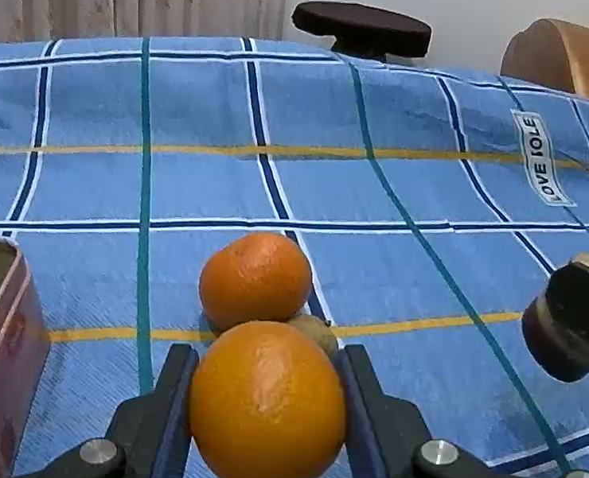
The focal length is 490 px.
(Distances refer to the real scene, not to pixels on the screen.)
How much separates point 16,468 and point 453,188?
12.14 inches

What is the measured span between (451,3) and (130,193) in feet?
8.02

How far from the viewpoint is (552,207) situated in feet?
1.13

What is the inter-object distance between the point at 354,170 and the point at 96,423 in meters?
0.23

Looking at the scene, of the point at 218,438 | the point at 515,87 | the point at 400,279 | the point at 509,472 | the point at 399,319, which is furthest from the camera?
the point at 515,87

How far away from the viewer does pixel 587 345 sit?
12.9 cm

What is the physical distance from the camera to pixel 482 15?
2192mm

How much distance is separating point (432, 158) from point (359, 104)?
68 millimetres

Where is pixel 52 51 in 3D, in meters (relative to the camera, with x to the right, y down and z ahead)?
(-0.182, -0.144, 0.321)

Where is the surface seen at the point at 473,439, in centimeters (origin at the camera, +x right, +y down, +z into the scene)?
(7.1, 7.8, 17.1)

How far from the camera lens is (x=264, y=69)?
343mm

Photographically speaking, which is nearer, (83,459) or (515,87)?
(83,459)

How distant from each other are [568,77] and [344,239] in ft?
4.01

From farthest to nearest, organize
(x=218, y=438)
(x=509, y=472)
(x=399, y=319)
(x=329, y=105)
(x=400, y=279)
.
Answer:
(x=329, y=105) → (x=400, y=279) → (x=399, y=319) → (x=509, y=472) → (x=218, y=438)

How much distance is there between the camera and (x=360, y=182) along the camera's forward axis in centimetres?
31.9

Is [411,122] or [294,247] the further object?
[411,122]

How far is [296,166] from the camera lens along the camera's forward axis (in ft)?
1.06

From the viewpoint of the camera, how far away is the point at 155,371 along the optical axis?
180mm

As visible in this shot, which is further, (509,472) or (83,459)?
(509,472)

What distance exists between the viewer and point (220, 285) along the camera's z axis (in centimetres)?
18.6

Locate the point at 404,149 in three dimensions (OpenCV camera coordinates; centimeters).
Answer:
(8.2, -6.6, 35.1)

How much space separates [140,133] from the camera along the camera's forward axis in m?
0.32

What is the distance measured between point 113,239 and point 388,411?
0.19m
